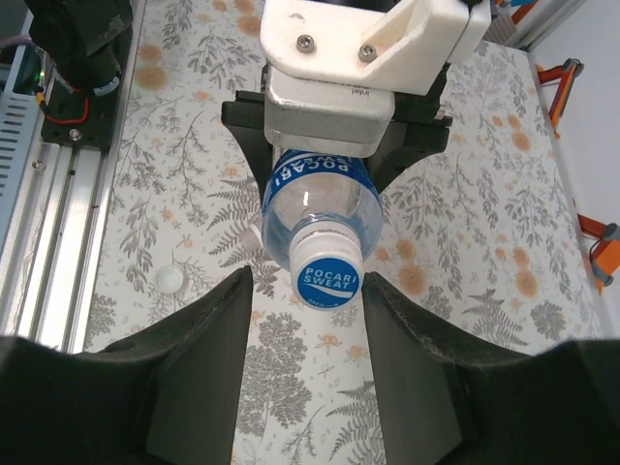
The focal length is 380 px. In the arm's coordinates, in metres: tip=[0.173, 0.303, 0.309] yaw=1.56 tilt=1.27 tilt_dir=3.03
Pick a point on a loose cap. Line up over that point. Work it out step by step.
Loose cap: pixel (171, 279)
Where the gripper would land: (307, 279)
Error right in the image: about -0.065 m
Error up in the image: about 0.070 m
Image right, in the arm's axes = (cos(yaw), sin(yaw)) = (cos(1.56), sin(1.56)) = (0.011, 1.000)
Image up, in the arm's axes = (-sin(yaw), cos(yaw)) = (-1.000, 0.011)
Move = error right * image right + error up * image up = -0.065 * (0.011, 1.000) + 0.070 * (-1.000, 0.011) = (-0.071, -0.064) m
Goal = tip + move = (0.173, 0.303) + (-0.071, -0.064) = (0.102, 0.239) m
Length of the move = sqrt((-0.071)^2 + (-0.064)^2) = 0.096 m
Lined up before the move (within 0.02 m)? 0.096 >= 0.02, so no
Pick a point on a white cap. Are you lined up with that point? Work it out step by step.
White cap: pixel (326, 272)
Where the gripper would land: (307, 279)
Error right in the image: about 0.005 m
Error up in the image: about 0.002 m
Image right, in the arm's axes = (cos(yaw), sin(yaw)) = (cos(1.56), sin(1.56)) = (0.011, 1.000)
Image up, in the arm's axes = (-sin(yaw), cos(yaw)) = (-1.000, 0.011)
Move = error right * image right + error up * image up = 0.005 * (0.011, 1.000) + 0.002 * (-1.000, 0.011) = (-0.002, 0.005) m
Goal = tip + move = (0.173, 0.303) + (-0.002, 0.005) = (0.171, 0.308) m
Length of the move = sqrt((-0.002)^2 + 0.005^2) = 0.005 m
Lined up (within 0.02 m)? 0.005 < 0.02, so yes
